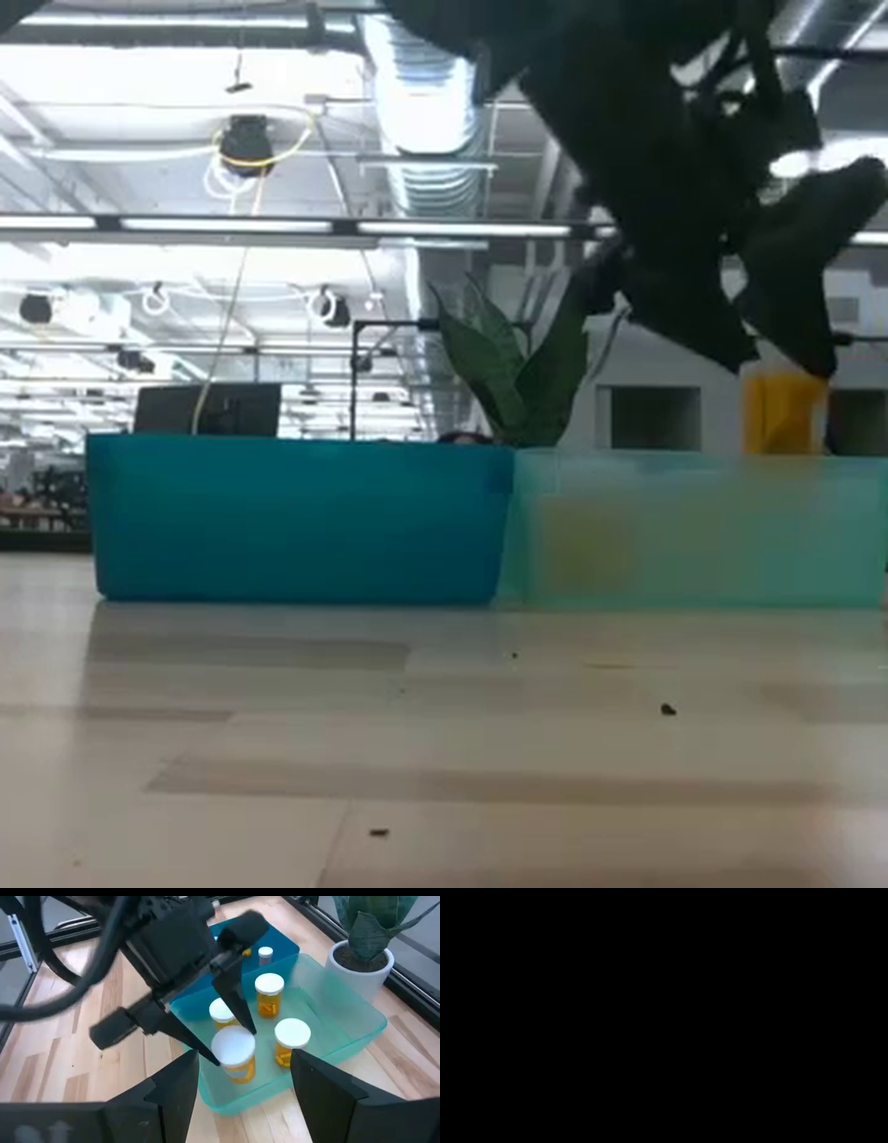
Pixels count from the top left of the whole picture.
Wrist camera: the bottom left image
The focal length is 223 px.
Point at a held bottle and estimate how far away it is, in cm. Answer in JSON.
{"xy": [235, 1055], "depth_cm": 22.1}
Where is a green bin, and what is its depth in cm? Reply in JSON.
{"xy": [358, 1023], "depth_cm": 34.0}
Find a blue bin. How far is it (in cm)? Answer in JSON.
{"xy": [285, 945], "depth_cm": 43.6}
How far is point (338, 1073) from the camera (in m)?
0.077
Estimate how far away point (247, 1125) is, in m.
0.287
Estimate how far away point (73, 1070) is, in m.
0.374
